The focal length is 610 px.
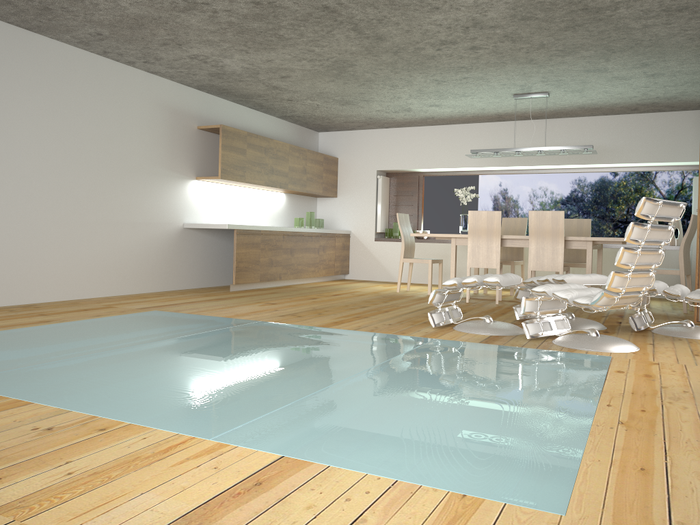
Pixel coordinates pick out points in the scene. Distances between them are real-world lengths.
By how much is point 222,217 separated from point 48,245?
8.56 ft

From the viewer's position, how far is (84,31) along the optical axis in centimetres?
540

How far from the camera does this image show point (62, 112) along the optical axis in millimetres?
5745

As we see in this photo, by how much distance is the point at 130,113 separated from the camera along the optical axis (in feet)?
21.3

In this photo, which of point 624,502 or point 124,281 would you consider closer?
point 624,502

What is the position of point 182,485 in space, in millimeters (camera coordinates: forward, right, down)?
(1626, -448, 646)

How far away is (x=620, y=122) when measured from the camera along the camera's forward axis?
8.20 meters

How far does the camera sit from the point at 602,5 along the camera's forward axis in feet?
14.7

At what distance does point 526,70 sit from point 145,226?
14.5 ft

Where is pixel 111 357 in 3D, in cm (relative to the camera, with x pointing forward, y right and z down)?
(326, -128, 61)

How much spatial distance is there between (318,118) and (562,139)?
3.52 metres

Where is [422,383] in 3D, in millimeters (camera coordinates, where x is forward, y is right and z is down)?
(2845, 342, 655)

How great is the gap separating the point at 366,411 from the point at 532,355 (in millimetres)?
1649

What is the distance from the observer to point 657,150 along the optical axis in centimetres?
801

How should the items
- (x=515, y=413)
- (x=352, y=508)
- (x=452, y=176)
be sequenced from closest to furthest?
(x=352, y=508) < (x=515, y=413) < (x=452, y=176)

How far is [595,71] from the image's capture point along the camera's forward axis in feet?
20.3

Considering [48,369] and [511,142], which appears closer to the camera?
[48,369]

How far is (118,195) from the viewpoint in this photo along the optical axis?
251 inches

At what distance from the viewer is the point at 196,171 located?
748 centimetres

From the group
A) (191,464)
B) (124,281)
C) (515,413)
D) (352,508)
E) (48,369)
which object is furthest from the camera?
(124,281)

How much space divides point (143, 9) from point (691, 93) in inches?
235

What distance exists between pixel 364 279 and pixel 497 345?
234 inches

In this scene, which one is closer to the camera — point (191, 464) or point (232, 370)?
point (191, 464)
